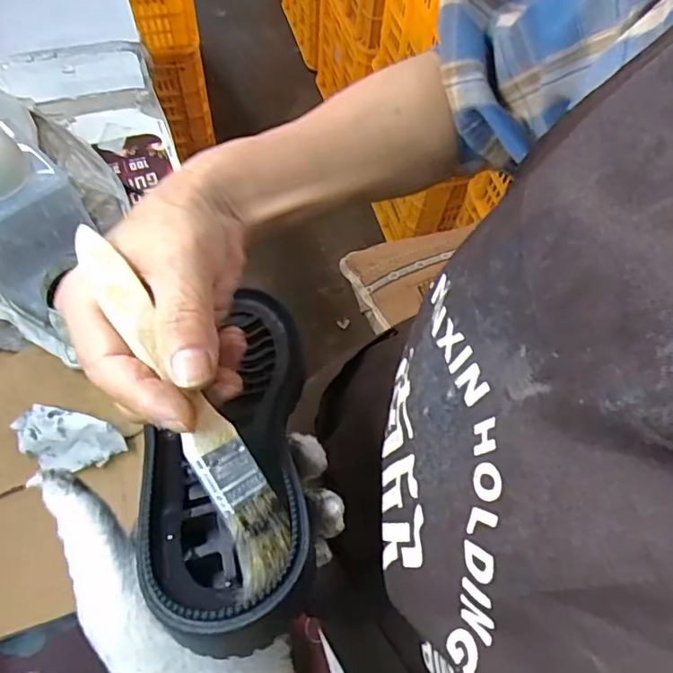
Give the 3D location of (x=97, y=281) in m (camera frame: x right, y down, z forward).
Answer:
(-0.092, -0.021, 0.209)

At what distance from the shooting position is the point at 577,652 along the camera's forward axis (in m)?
0.141

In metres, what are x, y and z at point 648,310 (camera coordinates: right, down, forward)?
(0.066, -0.006, 0.115)

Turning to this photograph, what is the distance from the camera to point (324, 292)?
1516 mm

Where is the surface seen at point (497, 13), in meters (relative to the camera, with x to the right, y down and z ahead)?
(0.094, -0.189, 0.319)

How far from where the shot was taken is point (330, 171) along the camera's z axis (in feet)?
0.975

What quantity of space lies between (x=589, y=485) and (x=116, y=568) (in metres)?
0.177

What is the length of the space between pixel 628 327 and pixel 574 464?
0.046 m

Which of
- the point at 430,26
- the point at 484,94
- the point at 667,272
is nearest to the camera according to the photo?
the point at 667,272

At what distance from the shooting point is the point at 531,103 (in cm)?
30.8

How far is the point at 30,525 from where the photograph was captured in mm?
456

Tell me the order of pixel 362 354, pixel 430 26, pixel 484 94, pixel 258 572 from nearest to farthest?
pixel 258 572 → pixel 484 94 → pixel 362 354 → pixel 430 26

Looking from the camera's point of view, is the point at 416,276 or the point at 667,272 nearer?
the point at 667,272

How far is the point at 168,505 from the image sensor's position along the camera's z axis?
223mm

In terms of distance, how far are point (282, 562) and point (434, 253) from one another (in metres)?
0.705

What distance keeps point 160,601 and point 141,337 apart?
3.75 inches

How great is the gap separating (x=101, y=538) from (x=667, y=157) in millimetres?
234

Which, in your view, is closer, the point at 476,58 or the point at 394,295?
the point at 476,58

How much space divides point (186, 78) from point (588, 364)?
160.2cm

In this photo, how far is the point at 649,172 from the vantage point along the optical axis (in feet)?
0.450

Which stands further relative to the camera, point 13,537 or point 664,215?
point 13,537

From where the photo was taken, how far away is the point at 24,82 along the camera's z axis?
29.30 inches

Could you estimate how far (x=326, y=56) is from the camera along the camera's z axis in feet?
5.939
